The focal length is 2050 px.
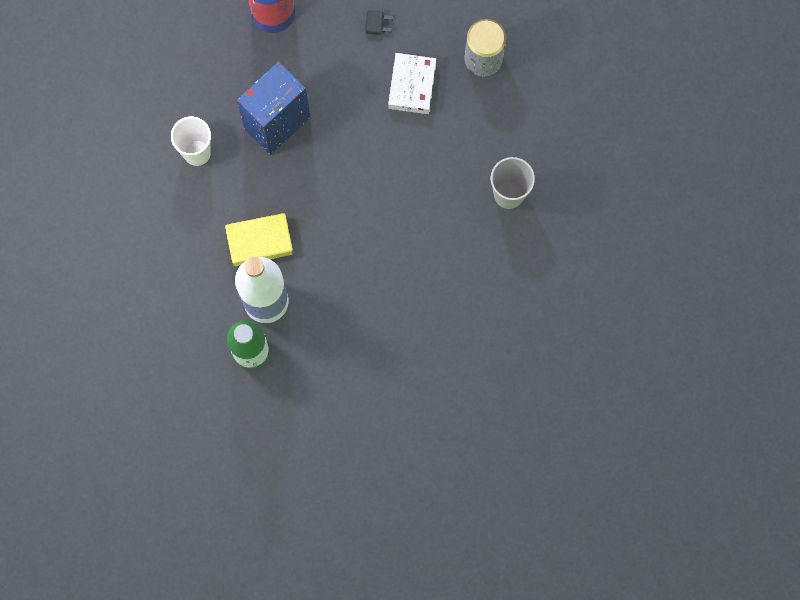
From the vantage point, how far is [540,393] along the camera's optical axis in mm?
3442

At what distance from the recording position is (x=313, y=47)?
3.551 meters

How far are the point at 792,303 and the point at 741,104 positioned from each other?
35.7cm

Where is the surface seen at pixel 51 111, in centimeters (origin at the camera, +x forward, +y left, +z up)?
(352.9, 59.9, 32.4)

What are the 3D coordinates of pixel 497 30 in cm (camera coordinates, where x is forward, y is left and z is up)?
(343.0, -16.3, 45.1)

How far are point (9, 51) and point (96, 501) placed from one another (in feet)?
2.612

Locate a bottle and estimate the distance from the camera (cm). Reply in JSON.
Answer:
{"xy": [262, 289], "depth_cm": 324.9}

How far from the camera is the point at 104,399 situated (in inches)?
135.36

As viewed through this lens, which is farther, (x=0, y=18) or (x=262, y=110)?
(x=0, y=18)

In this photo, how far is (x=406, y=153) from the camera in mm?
3517

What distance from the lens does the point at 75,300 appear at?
3469 mm

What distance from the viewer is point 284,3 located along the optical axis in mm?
3433

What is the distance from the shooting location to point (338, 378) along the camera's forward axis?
3445 mm

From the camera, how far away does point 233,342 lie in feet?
10.867

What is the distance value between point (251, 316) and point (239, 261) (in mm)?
95

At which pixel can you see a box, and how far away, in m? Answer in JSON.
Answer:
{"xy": [274, 108], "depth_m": 3.342}

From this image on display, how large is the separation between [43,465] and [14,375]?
0.527ft
